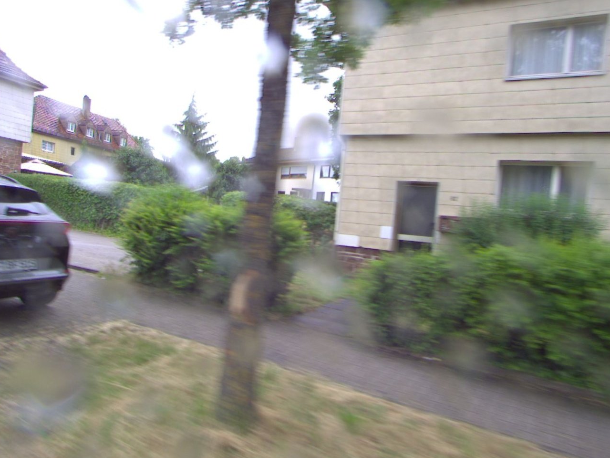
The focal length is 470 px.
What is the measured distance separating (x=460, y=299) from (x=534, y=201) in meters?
3.76

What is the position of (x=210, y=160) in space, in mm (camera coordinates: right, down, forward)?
(-7406, -5124, 36326)

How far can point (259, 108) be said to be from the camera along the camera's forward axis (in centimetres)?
284

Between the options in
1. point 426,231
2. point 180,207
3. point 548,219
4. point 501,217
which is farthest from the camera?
point 426,231

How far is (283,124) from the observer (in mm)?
2845

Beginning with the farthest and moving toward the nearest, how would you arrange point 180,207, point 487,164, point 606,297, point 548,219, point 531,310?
point 487,164, point 548,219, point 180,207, point 531,310, point 606,297

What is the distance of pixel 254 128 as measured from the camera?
2869 millimetres

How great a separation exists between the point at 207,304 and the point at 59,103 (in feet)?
196

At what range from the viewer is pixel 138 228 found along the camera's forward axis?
749 cm

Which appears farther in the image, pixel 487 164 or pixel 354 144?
pixel 354 144

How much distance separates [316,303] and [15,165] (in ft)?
75.5

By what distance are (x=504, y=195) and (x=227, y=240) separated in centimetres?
638

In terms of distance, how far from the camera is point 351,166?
11360 millimetres

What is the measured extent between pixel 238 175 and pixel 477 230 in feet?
149

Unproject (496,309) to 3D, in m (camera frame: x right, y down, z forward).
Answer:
(1.97, 0.80, 4.97)

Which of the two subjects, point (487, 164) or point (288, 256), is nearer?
point (288, 256)

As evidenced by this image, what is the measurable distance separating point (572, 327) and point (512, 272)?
72cm

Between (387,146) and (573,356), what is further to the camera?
(387,146)

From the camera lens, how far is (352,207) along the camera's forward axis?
11334mm

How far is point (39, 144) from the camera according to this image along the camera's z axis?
49810mm

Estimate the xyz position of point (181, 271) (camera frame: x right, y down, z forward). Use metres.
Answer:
(-1.88, 0.61, 7.08)

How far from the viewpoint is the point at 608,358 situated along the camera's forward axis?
4.70 meters

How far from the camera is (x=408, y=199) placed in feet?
36.1
